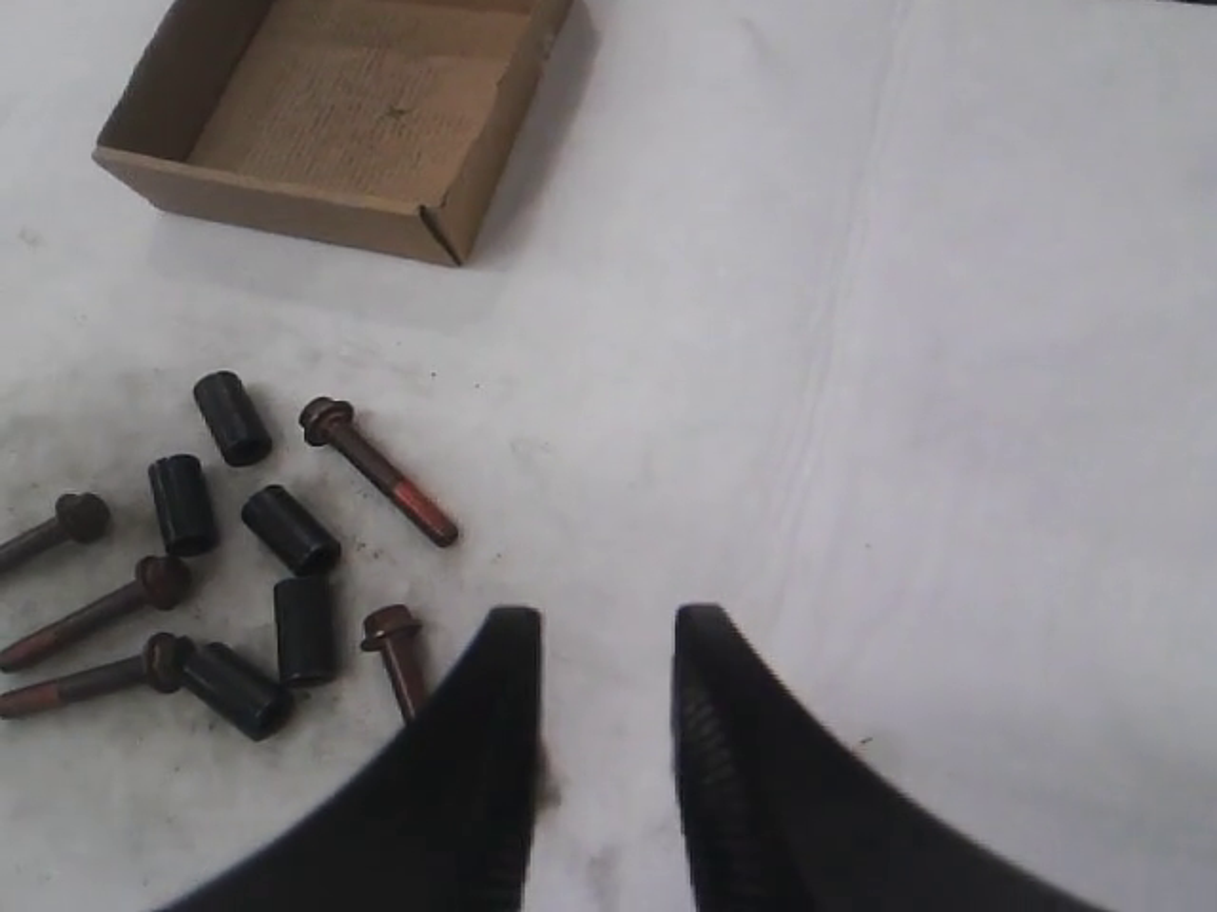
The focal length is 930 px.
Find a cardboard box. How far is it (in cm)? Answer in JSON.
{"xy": [288, 200], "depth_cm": 35.9}
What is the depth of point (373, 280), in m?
0.377
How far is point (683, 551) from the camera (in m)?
0.309
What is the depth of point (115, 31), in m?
0.462
